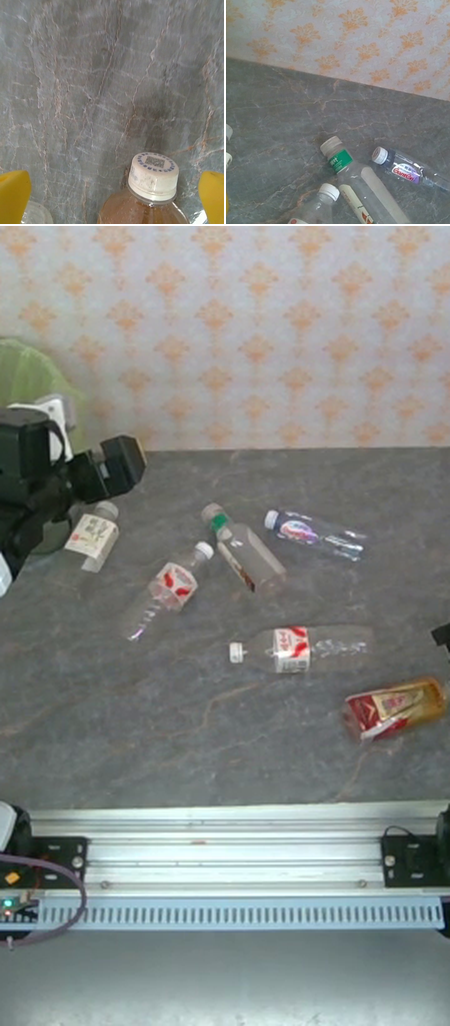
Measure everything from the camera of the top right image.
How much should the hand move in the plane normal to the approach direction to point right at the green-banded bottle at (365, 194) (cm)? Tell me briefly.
Jog 4.0 centimeters to the right and 22.0 centimeters down.
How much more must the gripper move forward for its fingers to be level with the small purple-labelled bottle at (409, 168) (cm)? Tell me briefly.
The small purple-labelled bottle at (409, 168) is 28.9 centimeters ahead.
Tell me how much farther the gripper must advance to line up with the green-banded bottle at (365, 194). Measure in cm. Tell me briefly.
That'd be 21.2 centimeters.
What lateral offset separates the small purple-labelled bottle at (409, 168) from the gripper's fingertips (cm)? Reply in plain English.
13.3 centimeters to the right to line up with the small purple-labelled bottle at (409, 168).
